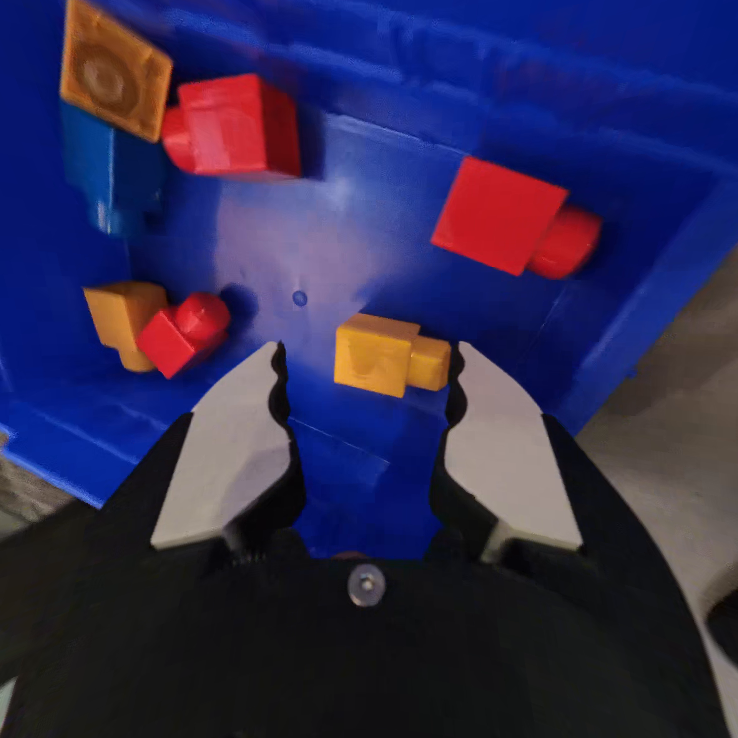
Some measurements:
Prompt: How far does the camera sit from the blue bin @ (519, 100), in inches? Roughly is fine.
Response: around 3 inches

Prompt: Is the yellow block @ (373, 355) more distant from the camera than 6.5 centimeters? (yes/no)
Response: yes

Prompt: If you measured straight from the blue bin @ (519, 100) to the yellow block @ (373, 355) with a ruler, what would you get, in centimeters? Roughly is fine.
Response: around 10 centimeters

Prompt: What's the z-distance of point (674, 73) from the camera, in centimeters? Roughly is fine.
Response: around 6 centimeters

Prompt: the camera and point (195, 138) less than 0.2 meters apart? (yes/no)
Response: yes

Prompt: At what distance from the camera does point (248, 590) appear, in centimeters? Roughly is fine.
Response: around 5 centimeters

